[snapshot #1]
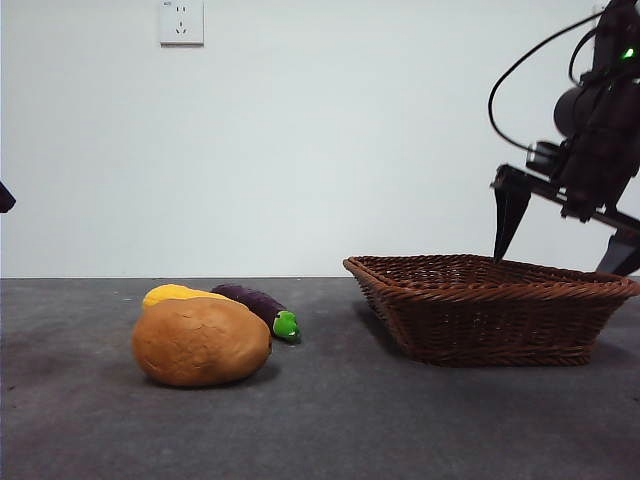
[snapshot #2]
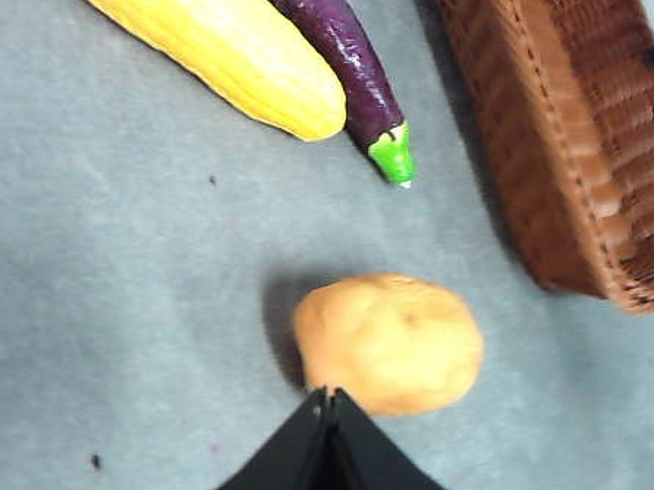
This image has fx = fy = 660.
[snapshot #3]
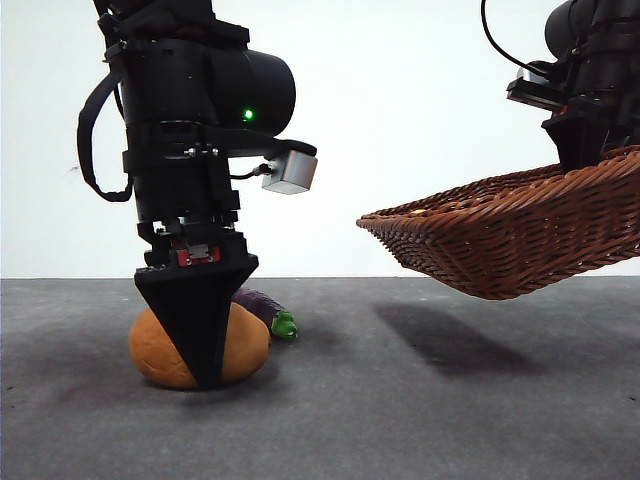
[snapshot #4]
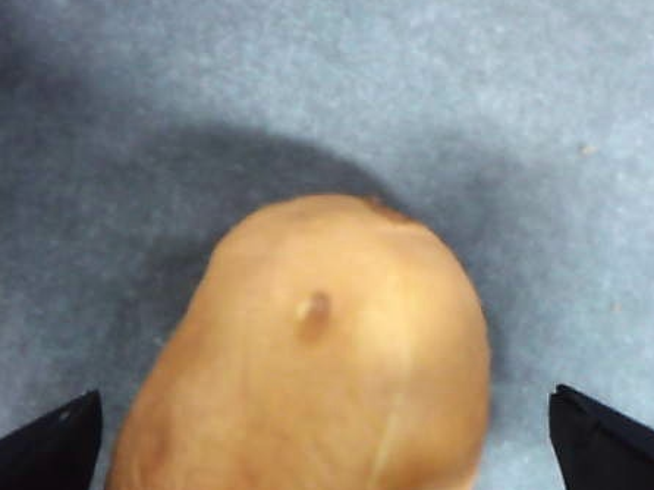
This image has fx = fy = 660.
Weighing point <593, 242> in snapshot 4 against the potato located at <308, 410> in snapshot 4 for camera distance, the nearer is the potato located at <308, 410> in snapshot 4.
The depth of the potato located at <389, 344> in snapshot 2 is 24 cm.
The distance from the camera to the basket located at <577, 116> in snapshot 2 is 52 cm.
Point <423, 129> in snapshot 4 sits 14 cm from the camera.
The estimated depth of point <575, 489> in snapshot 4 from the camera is 12 cm.
